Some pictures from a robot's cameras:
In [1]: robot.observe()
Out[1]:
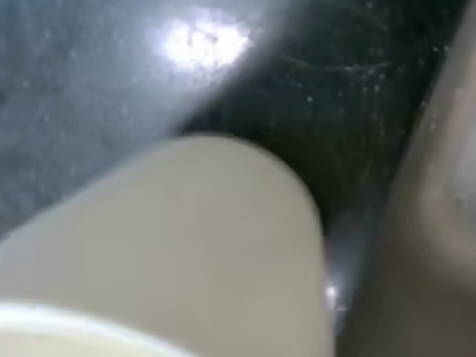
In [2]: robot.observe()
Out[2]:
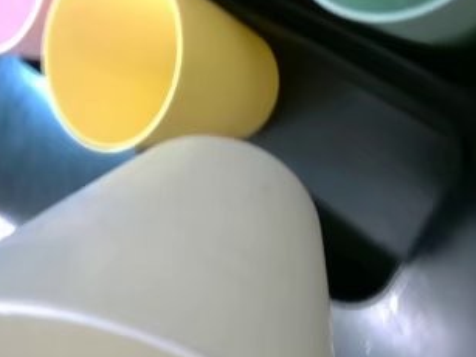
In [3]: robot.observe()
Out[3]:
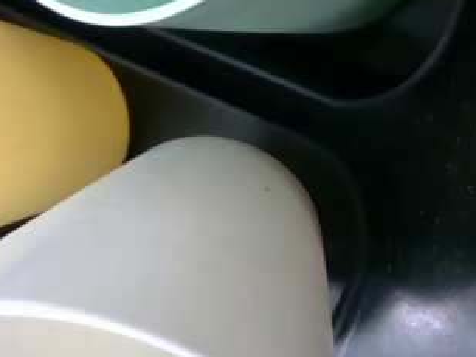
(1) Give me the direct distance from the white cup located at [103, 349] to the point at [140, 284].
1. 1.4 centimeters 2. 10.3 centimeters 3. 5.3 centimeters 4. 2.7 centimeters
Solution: 3
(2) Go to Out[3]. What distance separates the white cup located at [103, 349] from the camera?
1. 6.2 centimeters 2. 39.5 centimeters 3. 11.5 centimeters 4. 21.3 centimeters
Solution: 3
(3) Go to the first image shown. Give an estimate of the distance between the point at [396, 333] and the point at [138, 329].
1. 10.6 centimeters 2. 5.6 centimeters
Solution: 1
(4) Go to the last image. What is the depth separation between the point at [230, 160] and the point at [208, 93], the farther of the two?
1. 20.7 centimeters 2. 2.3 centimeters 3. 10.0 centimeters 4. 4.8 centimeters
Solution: 4
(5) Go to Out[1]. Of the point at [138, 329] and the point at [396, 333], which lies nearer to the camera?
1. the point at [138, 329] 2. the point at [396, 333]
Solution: 1
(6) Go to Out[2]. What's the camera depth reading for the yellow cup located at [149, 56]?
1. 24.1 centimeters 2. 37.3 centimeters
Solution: 1
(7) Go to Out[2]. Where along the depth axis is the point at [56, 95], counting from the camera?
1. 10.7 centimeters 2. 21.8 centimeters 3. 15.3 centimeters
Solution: 2
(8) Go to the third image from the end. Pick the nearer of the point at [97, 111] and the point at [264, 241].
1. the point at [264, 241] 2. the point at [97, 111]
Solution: 1
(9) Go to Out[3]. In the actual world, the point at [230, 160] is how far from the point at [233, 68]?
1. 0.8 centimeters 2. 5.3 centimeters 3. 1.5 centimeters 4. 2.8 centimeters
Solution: 2
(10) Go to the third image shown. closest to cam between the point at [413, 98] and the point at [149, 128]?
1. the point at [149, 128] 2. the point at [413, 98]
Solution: 2
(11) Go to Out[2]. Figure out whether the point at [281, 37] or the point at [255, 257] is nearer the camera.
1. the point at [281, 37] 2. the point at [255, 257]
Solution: 2
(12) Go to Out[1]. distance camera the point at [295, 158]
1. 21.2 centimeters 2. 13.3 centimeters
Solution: 2
